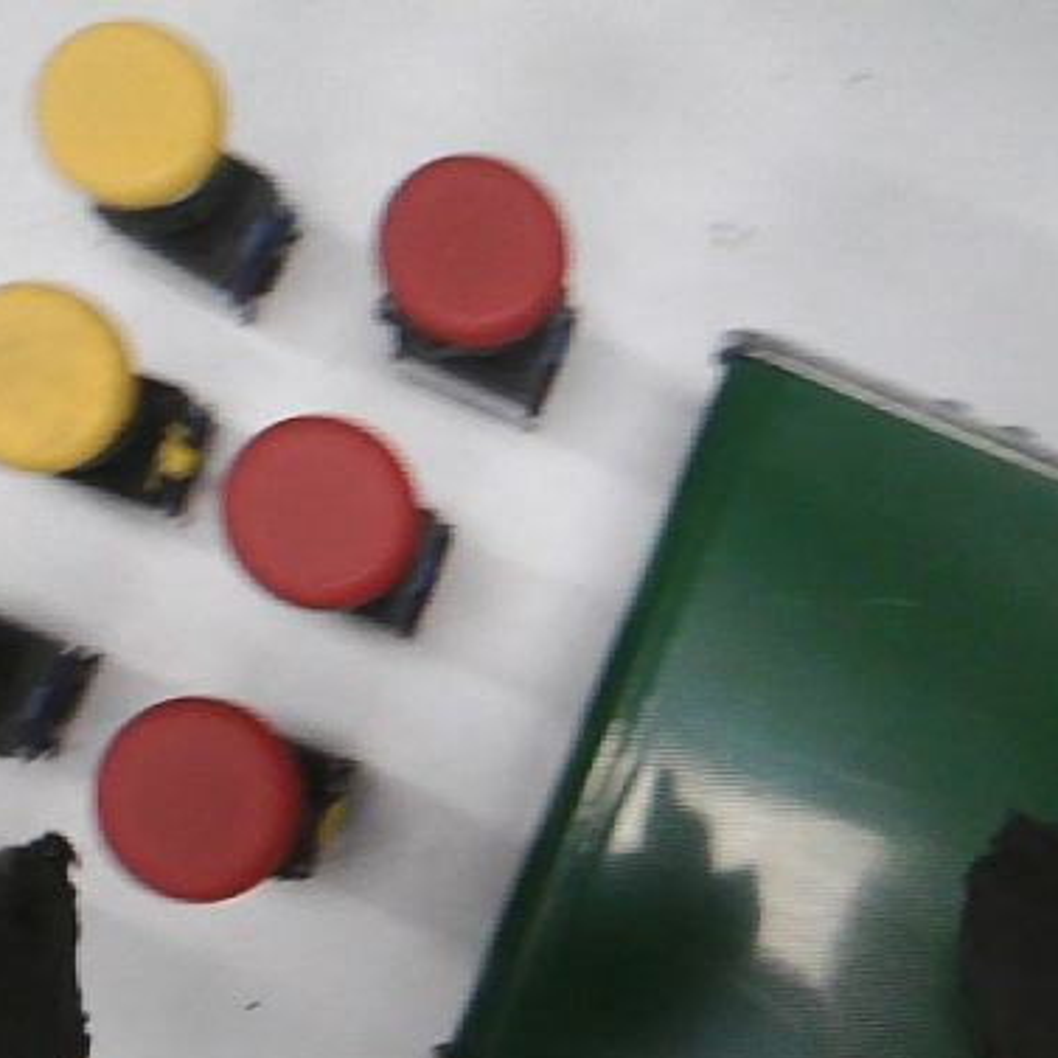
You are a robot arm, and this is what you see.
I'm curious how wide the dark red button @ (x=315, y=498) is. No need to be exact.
about 3 cm
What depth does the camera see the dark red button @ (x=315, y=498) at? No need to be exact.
about 26 cm
